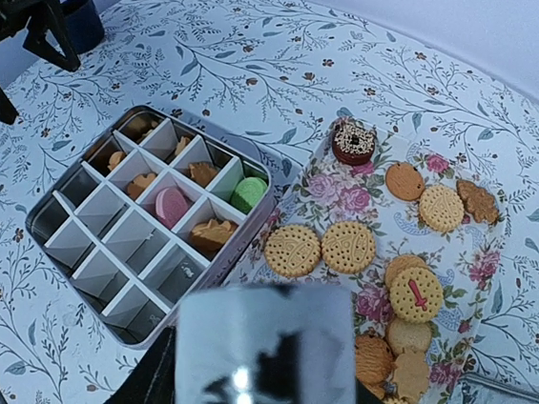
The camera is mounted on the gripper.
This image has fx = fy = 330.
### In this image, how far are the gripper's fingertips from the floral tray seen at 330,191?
23.1 cm

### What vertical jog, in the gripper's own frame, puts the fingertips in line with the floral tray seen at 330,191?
Down by 5.8 cm

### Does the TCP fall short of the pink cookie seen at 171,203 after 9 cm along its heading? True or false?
True

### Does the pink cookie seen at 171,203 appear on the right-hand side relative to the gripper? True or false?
False

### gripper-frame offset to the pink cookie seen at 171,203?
Left by 5.5 cm, then down by 5.4 cm, then forward by 17.7 cm

